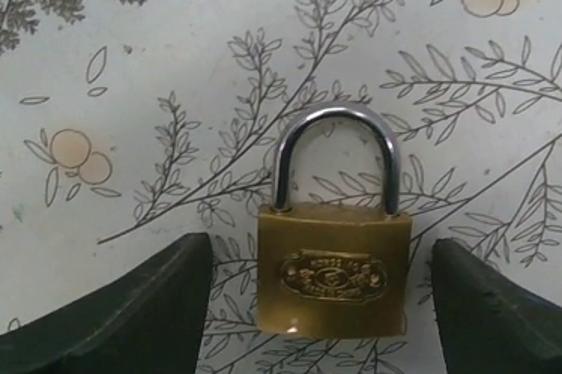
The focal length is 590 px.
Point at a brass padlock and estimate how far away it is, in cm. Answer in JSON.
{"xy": [331, 260], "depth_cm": 14.6}
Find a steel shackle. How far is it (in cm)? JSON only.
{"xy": [331, 110], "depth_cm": 14.1}
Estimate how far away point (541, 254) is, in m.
0.152
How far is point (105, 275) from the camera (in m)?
0.153
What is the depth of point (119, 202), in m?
0.148
